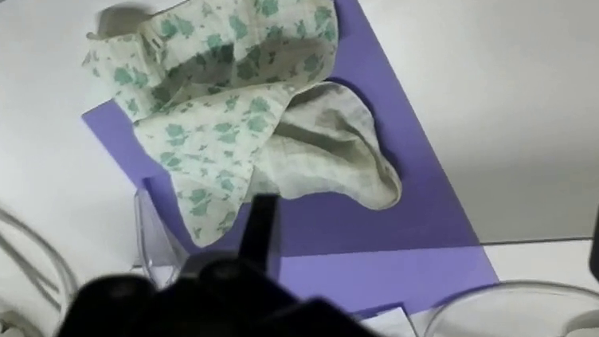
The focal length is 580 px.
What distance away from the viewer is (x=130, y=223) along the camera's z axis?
573 millimetres

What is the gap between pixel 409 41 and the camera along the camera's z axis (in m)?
0.44

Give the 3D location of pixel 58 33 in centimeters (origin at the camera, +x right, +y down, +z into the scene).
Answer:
(-19.3, -10.8, 47.8)

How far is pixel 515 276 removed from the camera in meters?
0.55

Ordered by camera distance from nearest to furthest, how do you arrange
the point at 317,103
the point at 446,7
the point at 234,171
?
the point at 446,7 < the point at 317,103 < the point at 234,171

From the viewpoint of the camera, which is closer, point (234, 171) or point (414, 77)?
point (414, 77)

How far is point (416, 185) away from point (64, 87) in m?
0.31

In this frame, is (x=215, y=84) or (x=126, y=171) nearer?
(x=215, y=84)

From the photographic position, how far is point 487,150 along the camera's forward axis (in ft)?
1.57

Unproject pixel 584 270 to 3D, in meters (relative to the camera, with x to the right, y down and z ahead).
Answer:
(0.264, 0.094, 0.530)

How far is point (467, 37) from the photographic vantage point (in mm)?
430

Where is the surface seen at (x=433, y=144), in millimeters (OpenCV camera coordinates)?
(112, -20, 482)

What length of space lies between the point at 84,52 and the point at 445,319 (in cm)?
41.5

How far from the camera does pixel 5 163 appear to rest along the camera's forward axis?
556 mm

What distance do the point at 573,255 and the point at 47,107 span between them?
486 millimetres

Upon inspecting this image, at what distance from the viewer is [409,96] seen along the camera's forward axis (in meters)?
0.46

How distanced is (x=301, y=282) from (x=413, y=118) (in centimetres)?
21.0

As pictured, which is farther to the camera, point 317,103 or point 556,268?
point 556,268

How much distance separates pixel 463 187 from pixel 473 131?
56mm

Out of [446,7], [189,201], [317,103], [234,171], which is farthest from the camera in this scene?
[189,201]

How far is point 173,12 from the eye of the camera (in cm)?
45.1

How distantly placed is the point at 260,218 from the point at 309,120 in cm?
32.0

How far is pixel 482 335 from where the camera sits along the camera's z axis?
1.926 ft
